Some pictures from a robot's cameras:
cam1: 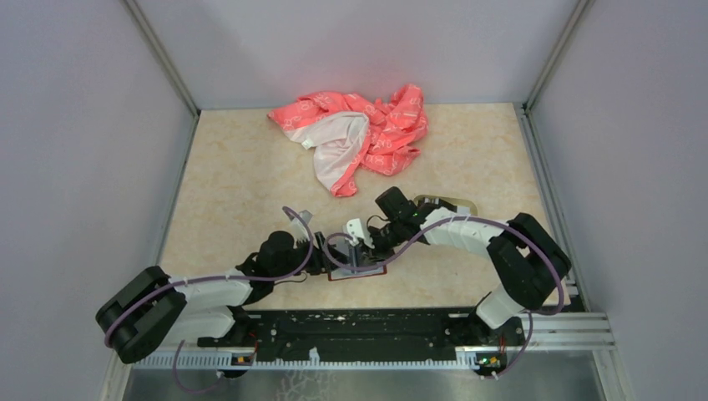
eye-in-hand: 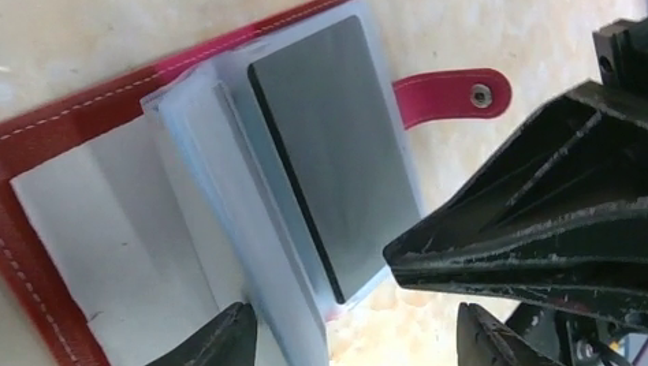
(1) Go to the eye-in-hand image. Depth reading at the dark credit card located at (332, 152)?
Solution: Roughly 0.199 m.
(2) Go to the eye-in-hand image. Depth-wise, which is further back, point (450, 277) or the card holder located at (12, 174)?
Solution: Point (450, 277) is the farther one.
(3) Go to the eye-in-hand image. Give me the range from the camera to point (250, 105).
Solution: 0.176 m, roughly.
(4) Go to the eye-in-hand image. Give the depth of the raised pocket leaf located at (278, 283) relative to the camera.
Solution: The depth is 0.153 m.
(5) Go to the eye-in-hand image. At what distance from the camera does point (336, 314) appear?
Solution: Approximately 0.202 m.
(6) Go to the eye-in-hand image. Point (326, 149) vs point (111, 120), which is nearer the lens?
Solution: The closer one is point (111, 120).
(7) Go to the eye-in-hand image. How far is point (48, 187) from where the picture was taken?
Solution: Roughly 0.143 m.
